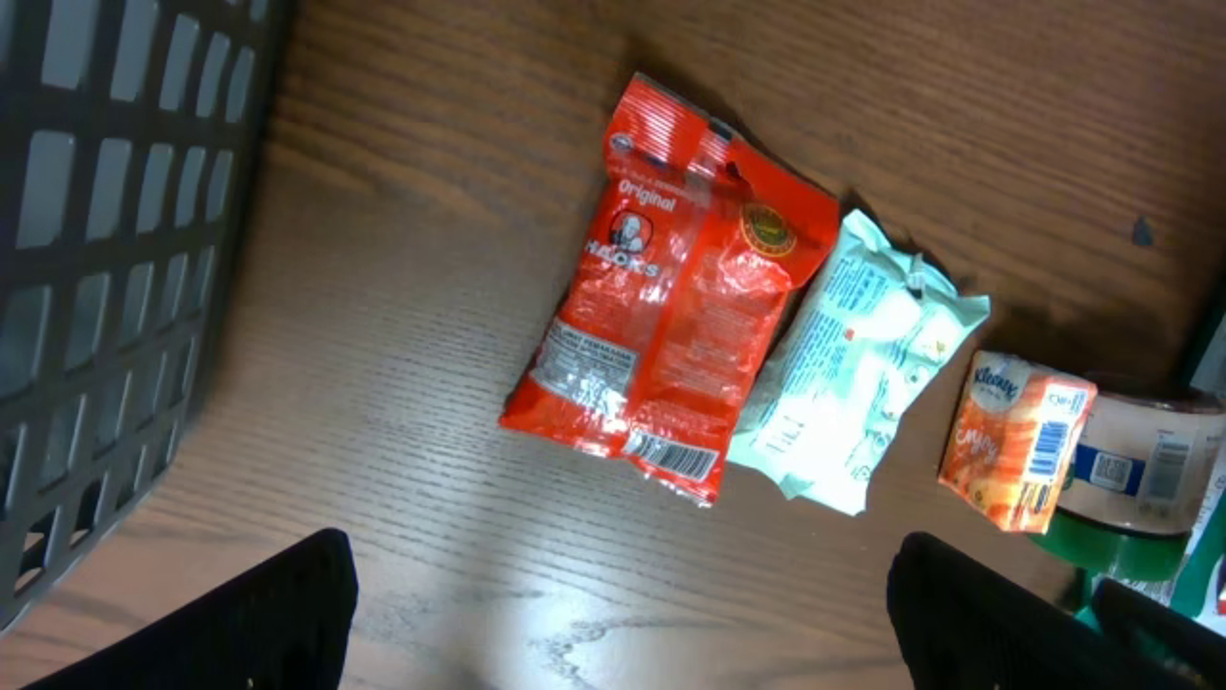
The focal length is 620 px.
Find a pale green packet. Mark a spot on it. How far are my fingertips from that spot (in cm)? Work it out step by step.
Where the fingertips would meet: at (610, 566), depth: about 9.5 cm
Pale green packet: at (884, 326), depth: about 28.4 cm
Ahead = object depth - fingertip depth = 28.4 - 9.5 = 18.9 cm
Right of the fingertips: about 12.3 cm
Down from the fingertips: about -4.2 cm
Total distance = sqrt(ahead^2 + right^2 + down^2) = sqrt(18.9^2 + 12.3^2 + (-4.2)^2) = 22.9 cm
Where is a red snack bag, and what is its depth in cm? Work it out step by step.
Location: (713, 232)
Edges: (615, 455), (739, 139)
Size in pixels = sqrt((739 - 615)^2 + (455 - 139)^2) = 339 px
Actual size: about 14.9 cm
Distance from the camera = focal length * actual size / size in pixels = 620 * 14.9 / 339 = 27.3 cm
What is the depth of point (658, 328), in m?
0.270
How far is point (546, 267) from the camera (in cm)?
29.2
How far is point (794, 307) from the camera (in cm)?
29.3
